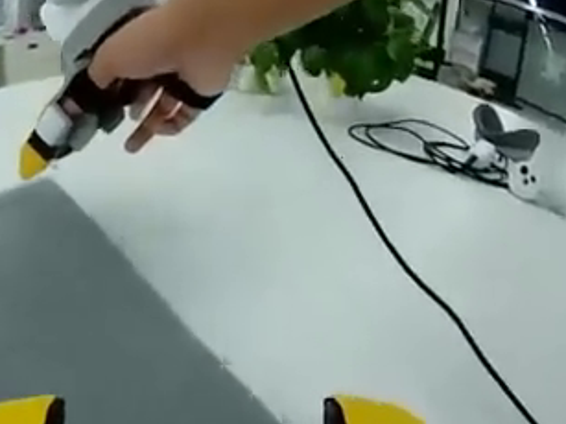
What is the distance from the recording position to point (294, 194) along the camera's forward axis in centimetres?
43.4

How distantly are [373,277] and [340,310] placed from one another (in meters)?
0.056

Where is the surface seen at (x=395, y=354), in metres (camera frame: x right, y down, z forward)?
(0.081, 0.096, 0.251)

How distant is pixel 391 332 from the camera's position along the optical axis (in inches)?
10.58

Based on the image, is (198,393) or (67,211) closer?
(198,393)

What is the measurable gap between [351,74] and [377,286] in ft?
1.484

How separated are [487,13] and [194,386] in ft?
22.784

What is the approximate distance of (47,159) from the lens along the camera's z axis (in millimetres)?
278

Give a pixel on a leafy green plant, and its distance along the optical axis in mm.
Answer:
(362, 43), 644 mm

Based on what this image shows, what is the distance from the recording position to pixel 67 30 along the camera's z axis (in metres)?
0.228

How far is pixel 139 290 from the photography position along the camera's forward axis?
259mm

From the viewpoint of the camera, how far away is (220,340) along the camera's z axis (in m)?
0.236

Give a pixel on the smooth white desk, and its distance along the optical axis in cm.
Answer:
[242, 218], 37.1 cm

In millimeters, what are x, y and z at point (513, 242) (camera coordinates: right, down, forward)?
(293, 34, 430)

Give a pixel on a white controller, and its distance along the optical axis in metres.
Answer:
(518, 166), 0.568 metres

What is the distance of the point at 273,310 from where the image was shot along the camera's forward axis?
269 millimetres

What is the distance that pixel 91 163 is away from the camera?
1.410 ft

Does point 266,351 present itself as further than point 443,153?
No

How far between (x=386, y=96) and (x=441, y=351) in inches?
36.51

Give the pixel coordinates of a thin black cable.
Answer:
(426, 292)

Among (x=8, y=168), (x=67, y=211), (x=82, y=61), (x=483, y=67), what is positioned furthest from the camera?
(x=483, y=67)
